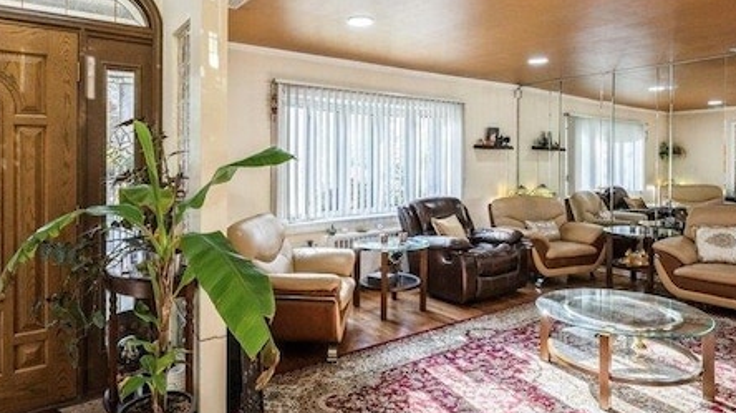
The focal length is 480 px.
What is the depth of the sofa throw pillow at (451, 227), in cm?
502.7
